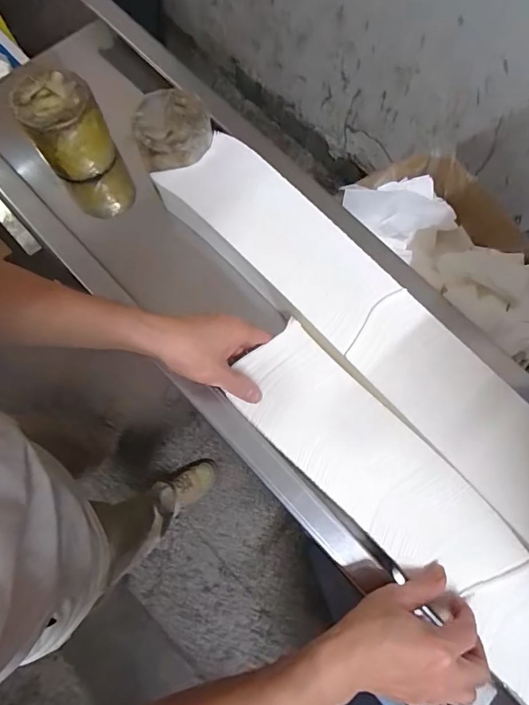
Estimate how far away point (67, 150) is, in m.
0.533
